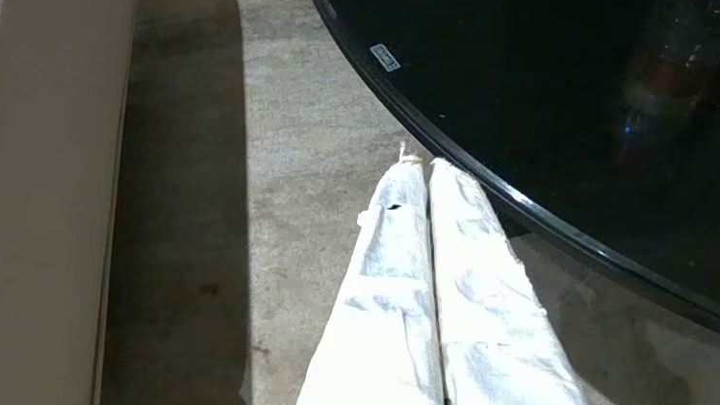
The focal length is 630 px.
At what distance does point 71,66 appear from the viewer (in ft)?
1.979

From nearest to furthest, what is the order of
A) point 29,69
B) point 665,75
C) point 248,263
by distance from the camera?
point 665,75 < point 29,69 < point 248,263

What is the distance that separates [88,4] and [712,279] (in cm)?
64.8

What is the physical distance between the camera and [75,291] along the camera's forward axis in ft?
1.803

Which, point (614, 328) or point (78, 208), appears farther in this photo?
point (614, 328)

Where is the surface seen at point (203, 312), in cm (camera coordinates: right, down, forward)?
(-19.7, 13.9, 78.1)

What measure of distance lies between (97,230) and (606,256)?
49.6 cm

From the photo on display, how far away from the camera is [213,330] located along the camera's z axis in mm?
767

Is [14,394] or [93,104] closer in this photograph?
[14,394]

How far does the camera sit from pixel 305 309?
77.4 centimetres

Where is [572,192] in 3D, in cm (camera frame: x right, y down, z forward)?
(11.5, -0.5, 34.0)

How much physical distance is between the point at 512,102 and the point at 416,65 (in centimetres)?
6.6

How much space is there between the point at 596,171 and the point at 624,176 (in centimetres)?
1.5

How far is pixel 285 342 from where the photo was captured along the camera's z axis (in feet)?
2.466

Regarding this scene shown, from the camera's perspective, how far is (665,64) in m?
0.393

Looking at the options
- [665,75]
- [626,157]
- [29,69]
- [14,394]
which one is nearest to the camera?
[626,157]

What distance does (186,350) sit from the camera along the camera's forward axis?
753mm

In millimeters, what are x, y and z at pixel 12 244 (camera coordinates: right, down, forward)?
(-253, 31, 453)

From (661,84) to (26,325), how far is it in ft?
1.534

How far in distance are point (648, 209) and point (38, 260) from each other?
437 mm

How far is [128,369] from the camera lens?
74.7 cm

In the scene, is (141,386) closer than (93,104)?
No

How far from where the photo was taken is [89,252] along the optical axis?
0.595 metres
